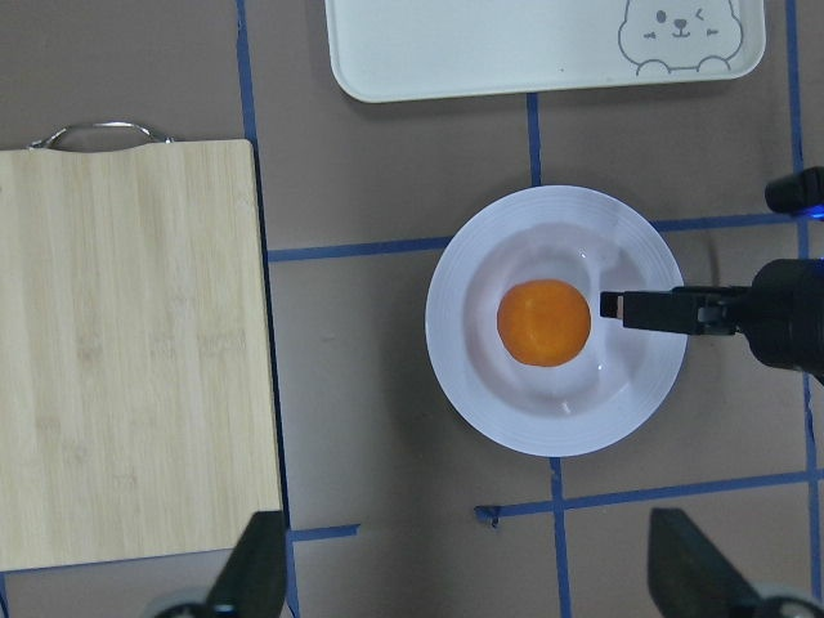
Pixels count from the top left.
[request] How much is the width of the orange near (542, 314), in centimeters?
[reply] It's about 7.3 centimeters across.
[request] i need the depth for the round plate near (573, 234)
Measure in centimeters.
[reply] 50.6 centimeters, roughly.
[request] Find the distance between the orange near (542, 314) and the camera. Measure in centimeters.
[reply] The camera is 45.5 centimeters from the orange near (542, 314).
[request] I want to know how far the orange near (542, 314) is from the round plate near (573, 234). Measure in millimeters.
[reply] About 92 millimeters.
